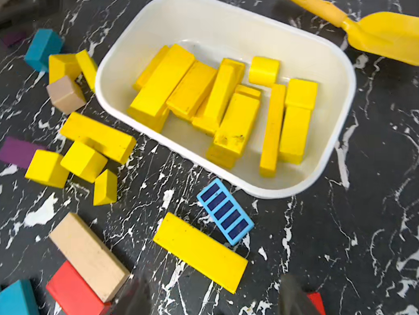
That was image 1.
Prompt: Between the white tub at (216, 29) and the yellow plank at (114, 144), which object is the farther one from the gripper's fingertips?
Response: white tub

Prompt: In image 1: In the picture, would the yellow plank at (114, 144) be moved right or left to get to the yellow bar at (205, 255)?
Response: right

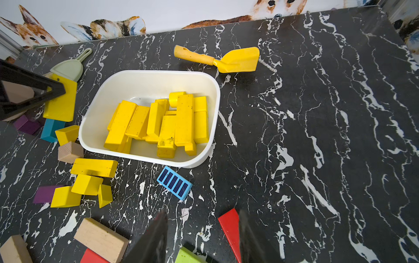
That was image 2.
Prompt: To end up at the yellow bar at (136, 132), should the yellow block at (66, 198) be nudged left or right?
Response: right

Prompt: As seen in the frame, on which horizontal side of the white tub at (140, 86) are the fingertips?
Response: right

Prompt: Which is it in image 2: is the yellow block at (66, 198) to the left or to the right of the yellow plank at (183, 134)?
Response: left

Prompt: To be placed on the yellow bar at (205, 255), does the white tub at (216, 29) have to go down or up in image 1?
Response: down

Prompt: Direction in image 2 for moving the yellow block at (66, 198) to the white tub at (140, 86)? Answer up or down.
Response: up

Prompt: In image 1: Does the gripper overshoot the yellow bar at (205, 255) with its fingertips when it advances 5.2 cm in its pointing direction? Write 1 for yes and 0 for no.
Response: 0

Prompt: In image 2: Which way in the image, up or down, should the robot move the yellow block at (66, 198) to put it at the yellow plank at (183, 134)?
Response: up

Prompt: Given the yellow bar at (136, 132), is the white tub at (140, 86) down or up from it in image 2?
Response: up

